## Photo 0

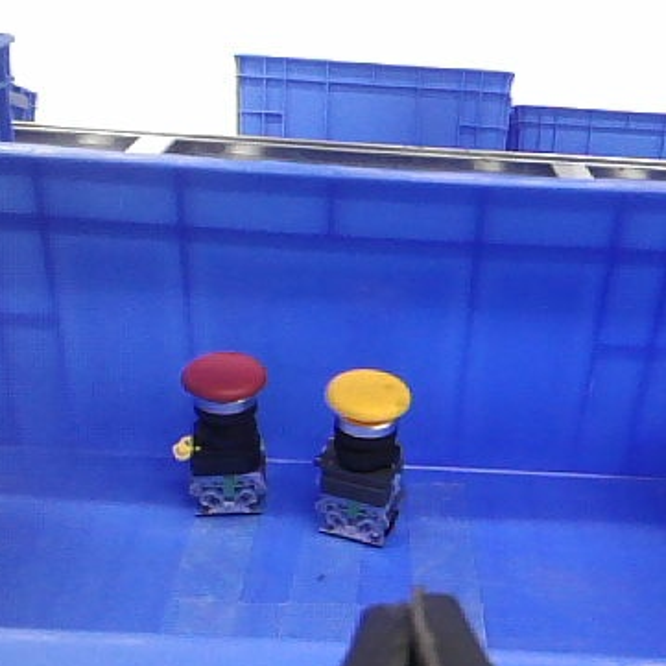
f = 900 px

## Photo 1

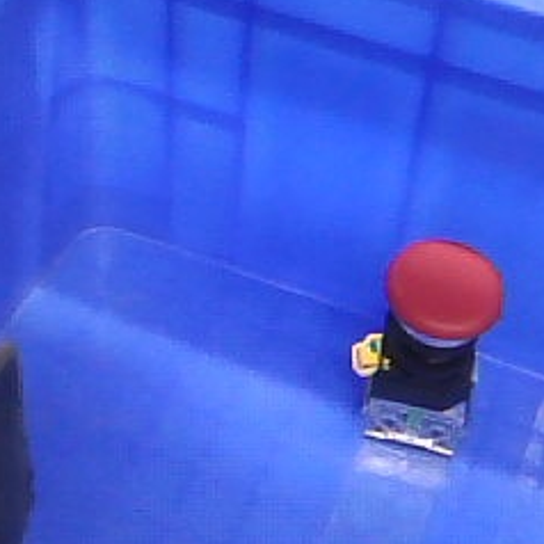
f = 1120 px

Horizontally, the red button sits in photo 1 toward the right.
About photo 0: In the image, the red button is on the left.
